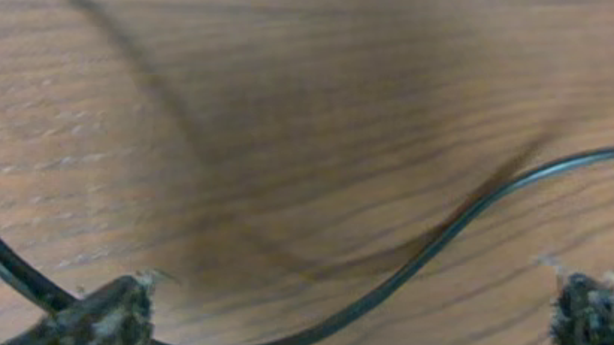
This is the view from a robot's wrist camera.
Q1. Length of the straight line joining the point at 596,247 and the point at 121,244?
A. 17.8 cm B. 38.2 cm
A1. A.

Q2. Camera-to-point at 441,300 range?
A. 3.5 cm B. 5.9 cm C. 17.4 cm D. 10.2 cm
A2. C.

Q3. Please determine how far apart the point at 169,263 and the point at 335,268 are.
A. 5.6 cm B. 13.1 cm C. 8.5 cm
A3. A.

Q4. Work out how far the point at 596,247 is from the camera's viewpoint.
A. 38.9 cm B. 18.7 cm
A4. B.

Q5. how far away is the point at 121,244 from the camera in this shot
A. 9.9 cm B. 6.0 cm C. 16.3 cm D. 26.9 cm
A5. C.

